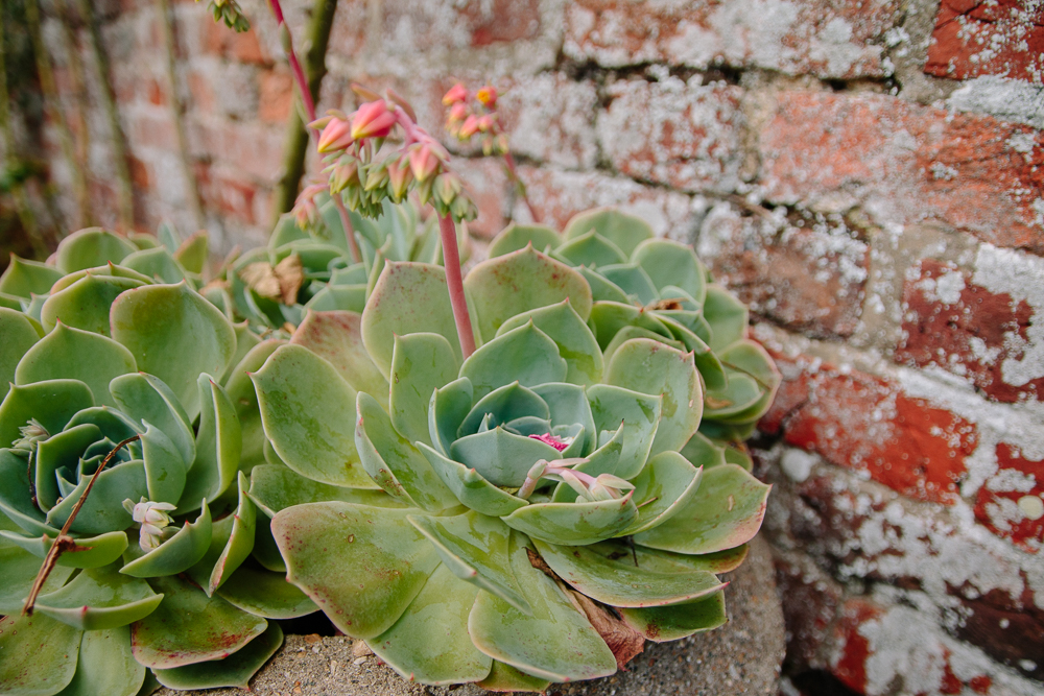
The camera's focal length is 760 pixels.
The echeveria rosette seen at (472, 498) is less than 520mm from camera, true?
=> Yes
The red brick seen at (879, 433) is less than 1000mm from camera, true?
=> Yes
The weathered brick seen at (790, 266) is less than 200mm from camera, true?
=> No
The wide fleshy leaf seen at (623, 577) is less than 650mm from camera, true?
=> Yes
